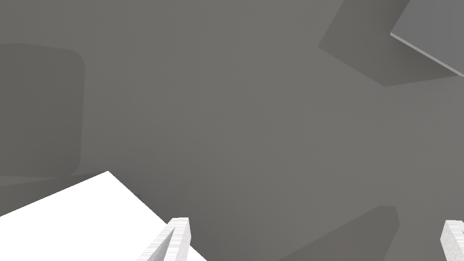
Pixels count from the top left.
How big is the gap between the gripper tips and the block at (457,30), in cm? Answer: Roughly 6.1 centimetres.
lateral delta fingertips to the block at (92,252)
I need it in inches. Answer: 2.5 inches to the left.
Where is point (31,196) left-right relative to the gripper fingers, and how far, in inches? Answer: 4.2 inches to the left.
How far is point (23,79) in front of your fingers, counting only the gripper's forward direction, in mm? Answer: Roughly 61 millimetres.
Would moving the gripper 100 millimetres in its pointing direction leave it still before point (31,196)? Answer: No.
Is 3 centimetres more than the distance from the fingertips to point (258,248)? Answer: No.
